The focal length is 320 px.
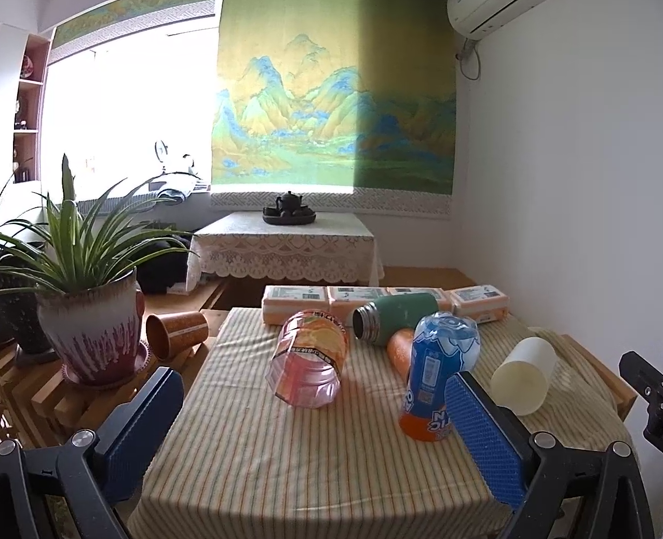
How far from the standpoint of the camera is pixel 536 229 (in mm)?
1178

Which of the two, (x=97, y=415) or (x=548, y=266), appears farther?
(x=548, y=266)

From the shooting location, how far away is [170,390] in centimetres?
9.0

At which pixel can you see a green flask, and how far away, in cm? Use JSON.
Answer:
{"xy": [393, 318], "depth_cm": 44.2}

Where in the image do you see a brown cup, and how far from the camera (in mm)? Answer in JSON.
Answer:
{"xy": [176, 333], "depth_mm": 421}

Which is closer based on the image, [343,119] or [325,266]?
[325,266]

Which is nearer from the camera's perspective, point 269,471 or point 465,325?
point 269,471

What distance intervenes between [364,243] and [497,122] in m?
1.034

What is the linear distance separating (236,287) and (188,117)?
1.625 meters

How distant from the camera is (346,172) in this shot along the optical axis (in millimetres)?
1788

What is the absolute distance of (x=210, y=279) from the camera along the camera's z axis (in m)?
1.563

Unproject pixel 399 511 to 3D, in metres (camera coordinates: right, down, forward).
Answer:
(0.060, 0.201, 0.207)

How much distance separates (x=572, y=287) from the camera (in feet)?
3.117

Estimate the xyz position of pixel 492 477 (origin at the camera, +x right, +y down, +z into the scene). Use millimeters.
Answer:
(45, 56, 65)

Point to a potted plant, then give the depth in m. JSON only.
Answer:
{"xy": [89, 332], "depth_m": 0.290}

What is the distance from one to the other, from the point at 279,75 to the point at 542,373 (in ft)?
6.104

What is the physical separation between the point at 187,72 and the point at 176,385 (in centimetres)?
283.9

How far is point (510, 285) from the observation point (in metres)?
1.378

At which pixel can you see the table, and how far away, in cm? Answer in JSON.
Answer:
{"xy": [292, 462], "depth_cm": 25.7}

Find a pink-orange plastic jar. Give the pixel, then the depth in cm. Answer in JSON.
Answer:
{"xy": [307, 358], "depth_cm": 31.2}

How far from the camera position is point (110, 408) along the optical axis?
1.009 feet

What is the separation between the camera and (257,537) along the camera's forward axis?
19.5 centimetres
